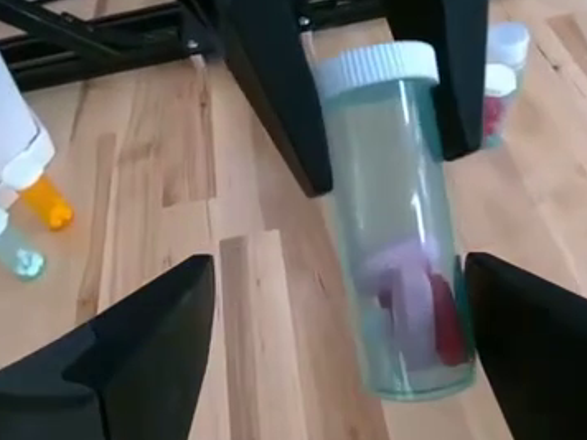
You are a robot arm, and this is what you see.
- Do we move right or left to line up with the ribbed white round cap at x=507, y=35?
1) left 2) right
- 2
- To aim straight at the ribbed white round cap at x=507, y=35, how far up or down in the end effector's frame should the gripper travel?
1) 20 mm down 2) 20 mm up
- 2
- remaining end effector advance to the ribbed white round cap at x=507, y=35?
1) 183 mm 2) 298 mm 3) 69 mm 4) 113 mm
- 2
